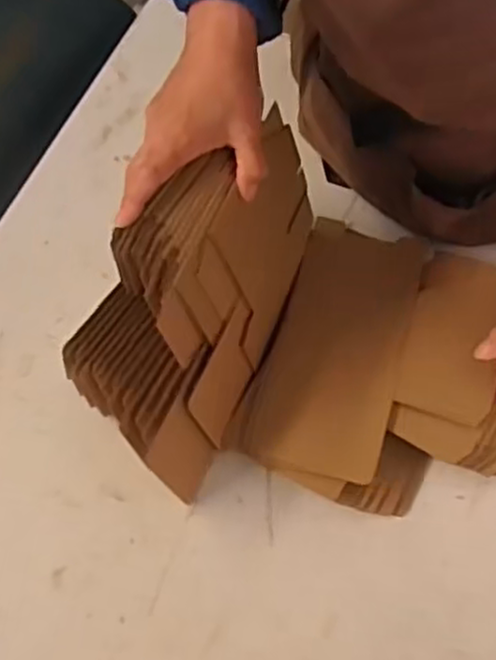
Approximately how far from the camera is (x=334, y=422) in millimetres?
644

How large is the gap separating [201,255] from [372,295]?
207mm

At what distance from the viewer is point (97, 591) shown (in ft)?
2.011

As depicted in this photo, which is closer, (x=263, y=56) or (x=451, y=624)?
(x=451, y=624)

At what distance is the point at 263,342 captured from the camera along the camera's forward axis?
2.195 feet

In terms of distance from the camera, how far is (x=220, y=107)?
543mm

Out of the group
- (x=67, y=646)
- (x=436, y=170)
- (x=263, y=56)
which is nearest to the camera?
(x=67, y=646)

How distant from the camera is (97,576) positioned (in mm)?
619

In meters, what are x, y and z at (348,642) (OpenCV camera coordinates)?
(0.083, 0.260, 0.606)

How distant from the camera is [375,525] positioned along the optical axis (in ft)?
2.100

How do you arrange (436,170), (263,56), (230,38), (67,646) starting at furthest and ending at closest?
(263,56) → (436,170) → (67,646) → (230,38)

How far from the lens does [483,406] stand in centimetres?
64.7

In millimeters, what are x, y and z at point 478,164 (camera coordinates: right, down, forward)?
(196, -141, 632)

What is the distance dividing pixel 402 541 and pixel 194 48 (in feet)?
1.443

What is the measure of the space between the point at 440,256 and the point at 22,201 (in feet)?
1.441

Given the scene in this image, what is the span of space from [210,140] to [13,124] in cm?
36.8

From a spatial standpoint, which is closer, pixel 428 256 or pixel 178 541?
pixel 178 541

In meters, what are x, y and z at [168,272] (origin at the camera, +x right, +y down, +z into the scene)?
(-0.058, -0.041, 0.527)

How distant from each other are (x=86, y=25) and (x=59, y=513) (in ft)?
1.956

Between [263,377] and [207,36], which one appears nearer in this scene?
[207,36]

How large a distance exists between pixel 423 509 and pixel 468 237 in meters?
0.248

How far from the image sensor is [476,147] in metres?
0.622

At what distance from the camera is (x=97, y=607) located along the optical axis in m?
0.607
